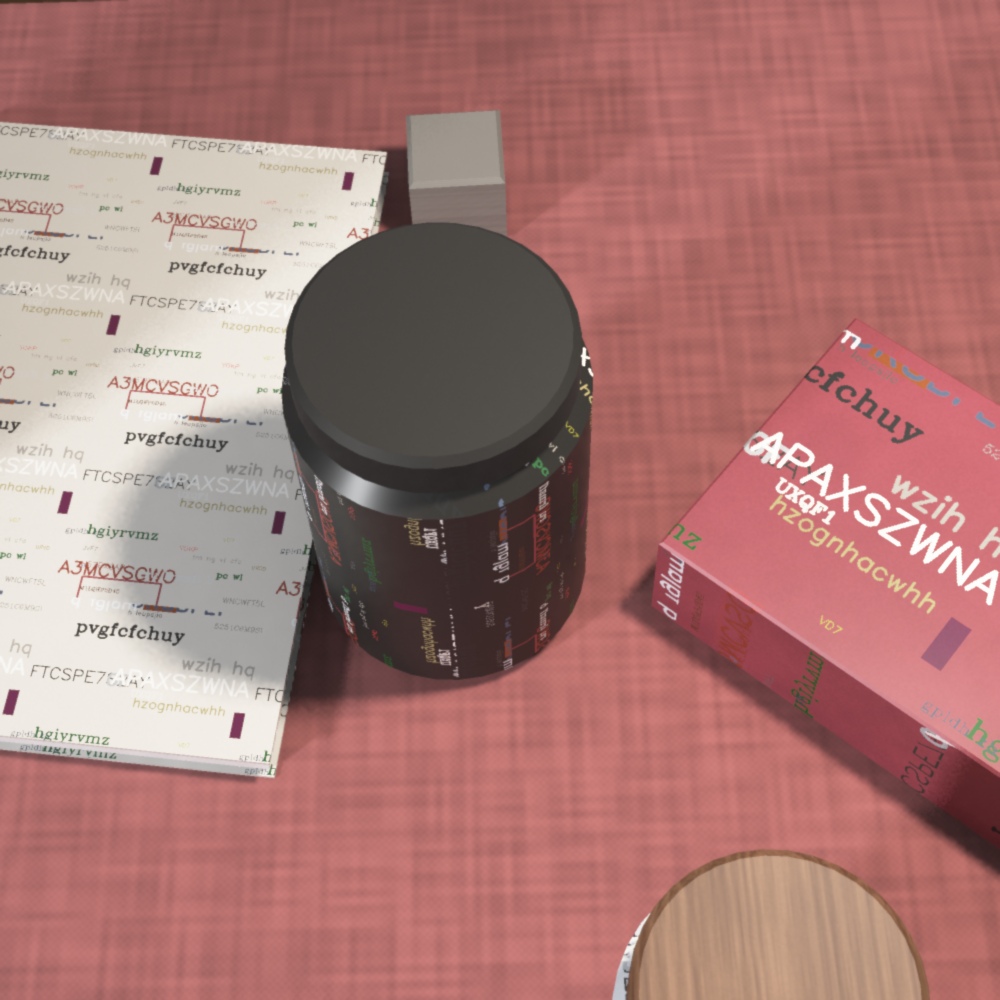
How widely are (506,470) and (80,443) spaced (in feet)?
0.562

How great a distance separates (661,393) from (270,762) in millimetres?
162

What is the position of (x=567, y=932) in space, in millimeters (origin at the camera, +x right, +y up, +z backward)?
(17, -111, -464)

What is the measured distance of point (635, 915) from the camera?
466 millimetres

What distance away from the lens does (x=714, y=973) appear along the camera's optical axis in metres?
0.348

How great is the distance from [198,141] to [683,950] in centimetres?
33.6

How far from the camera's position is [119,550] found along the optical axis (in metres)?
0.510

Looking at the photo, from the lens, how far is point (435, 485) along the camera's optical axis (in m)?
0.407

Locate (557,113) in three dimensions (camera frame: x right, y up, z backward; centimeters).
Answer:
(1.9, 12.8, -60.0)

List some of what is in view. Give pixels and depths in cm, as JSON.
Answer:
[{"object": "jar", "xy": [442, 445], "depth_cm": 40.1}]

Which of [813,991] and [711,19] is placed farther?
[711,19]

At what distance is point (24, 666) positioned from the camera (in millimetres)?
493

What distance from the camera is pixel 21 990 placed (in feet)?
1.510

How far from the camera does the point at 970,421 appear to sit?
49.3 centimetres

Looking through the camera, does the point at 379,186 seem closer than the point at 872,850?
No

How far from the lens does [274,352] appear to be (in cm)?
54.2

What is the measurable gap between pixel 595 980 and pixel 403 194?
0.260 meters
